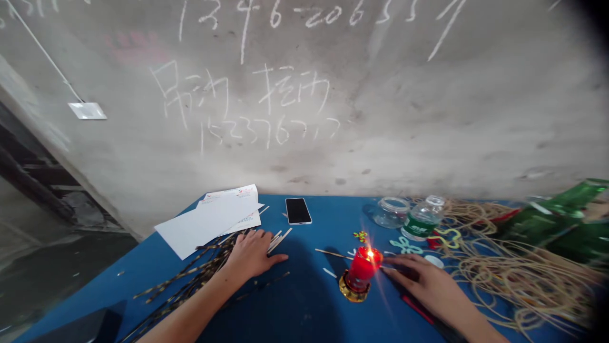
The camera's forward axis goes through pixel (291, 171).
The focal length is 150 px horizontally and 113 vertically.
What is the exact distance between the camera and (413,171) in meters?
0.602

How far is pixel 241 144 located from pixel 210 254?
1.563 feet

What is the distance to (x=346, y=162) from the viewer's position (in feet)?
1.959

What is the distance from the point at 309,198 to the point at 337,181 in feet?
0.520

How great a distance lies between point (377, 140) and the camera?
0.545 metres

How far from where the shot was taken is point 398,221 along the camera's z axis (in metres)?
0.469

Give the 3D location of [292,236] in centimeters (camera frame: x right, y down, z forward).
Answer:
(0.2, 25.5, 44.1)

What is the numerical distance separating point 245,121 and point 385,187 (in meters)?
0.678

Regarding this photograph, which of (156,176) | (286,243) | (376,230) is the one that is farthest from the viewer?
(156,176)

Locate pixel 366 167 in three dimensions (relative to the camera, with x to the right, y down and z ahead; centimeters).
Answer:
(30.2, -2.1, 60.1)

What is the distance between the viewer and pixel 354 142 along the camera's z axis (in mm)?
553

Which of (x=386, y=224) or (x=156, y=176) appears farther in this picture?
(x=156, y=176)

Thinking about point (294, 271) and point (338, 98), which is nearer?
point (294, 271)

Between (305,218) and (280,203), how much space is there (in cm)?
14.6

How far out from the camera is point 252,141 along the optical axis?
58.1 cm

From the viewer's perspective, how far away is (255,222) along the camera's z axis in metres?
0.467

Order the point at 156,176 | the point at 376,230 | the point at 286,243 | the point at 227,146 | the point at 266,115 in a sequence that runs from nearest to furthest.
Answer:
the point at 286,243, the point at 376,230, the point at 266,115, the point at 227,146, the point at 156,176

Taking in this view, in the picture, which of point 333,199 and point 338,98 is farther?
point 333,199

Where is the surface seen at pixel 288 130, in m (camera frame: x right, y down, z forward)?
(-0.013, -0.198, 0.549)

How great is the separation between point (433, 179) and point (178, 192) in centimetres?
122.0

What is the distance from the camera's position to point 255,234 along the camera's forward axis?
0.382 m

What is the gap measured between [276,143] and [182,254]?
515mm

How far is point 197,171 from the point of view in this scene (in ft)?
2.316
